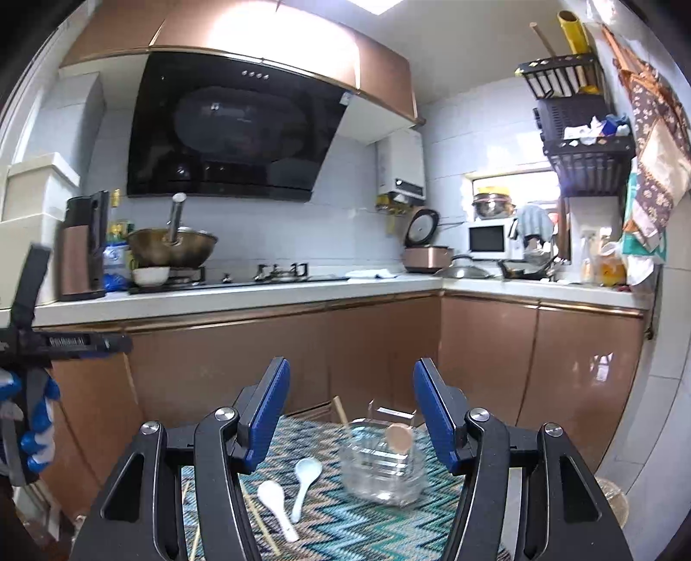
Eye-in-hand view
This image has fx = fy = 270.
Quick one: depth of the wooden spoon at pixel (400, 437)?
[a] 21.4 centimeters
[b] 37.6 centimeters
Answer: [b]
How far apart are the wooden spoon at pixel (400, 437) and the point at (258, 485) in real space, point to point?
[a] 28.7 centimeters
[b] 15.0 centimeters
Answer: [a]
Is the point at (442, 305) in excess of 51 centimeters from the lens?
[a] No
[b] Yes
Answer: [b]
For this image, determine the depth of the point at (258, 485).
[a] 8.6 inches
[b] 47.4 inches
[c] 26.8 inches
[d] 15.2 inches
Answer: [d]
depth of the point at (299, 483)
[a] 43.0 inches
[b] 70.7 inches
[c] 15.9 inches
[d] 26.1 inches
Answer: [c]
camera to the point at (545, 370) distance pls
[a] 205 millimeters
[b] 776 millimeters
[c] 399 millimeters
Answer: [b]
